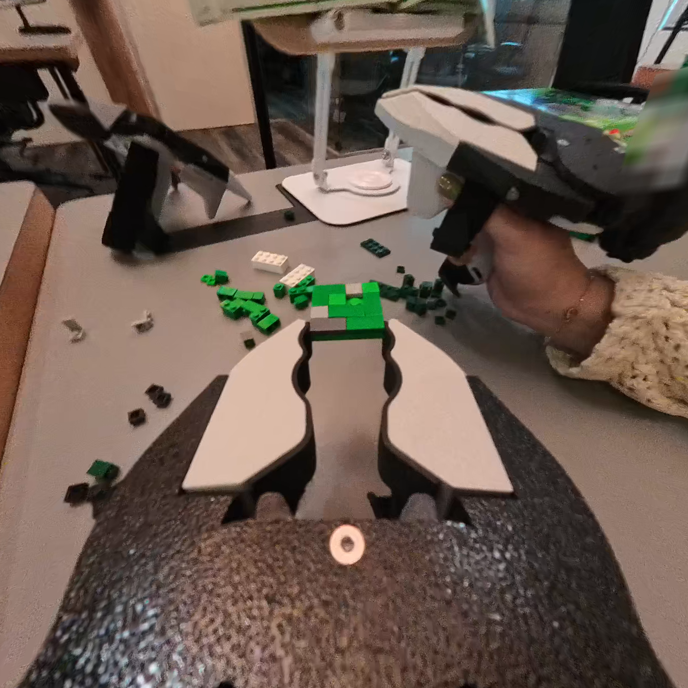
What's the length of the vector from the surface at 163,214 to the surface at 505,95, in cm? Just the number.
60.5
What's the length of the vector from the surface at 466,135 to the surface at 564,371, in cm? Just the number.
16.6
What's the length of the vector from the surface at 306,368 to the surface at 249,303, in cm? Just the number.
16.1
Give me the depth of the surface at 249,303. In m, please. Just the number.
0.243
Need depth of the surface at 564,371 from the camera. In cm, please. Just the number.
20.3
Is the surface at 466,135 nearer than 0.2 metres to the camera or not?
Yes.
